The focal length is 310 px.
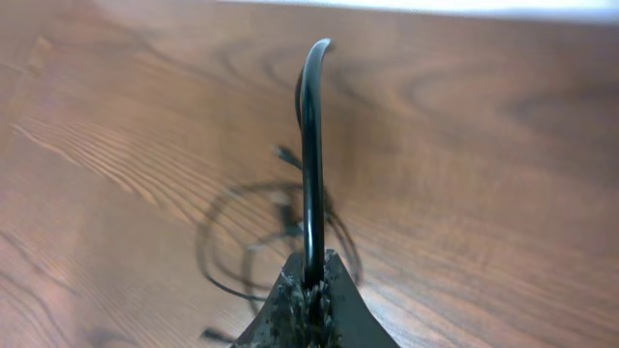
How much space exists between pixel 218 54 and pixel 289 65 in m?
0.13

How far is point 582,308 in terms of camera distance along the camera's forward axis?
259mm

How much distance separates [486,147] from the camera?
1.022 feet

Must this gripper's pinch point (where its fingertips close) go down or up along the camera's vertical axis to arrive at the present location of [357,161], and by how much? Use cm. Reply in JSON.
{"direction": "up", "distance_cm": 4.7}

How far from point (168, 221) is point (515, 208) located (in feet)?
1.41

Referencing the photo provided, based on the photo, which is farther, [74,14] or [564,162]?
[74,14]

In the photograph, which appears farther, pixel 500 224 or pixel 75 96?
pixel 75 96

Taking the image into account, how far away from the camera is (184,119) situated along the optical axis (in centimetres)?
48.4

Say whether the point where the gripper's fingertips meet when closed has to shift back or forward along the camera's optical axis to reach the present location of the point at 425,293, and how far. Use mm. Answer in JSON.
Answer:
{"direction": "forward", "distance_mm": 212}

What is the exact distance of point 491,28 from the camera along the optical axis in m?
0.33

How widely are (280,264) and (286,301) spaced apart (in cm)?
31.3

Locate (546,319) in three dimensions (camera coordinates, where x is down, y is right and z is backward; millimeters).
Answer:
(126, 206, -267)

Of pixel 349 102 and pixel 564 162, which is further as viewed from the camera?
pixel 349 102

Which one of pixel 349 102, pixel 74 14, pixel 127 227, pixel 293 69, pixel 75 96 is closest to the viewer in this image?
pixel 349 102

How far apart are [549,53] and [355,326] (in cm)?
36.7

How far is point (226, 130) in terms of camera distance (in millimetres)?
446

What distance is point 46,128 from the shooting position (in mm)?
633

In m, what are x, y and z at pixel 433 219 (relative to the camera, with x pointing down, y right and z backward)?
(0.048, 0.129, -0.317)

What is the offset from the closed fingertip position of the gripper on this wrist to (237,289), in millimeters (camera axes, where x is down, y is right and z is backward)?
(111, -86, -295)

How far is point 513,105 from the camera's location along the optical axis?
0.31m

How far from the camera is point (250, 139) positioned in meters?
0.43

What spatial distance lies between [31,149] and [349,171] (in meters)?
0.68

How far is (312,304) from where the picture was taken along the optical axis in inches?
2.83

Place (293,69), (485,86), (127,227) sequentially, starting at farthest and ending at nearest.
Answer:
(127,227)
(293,69)
(485,86)

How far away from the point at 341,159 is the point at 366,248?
10.4cm

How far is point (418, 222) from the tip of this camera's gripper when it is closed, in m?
0.26

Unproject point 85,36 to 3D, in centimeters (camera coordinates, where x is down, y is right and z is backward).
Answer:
(-28.3, -45.8, -64.3)
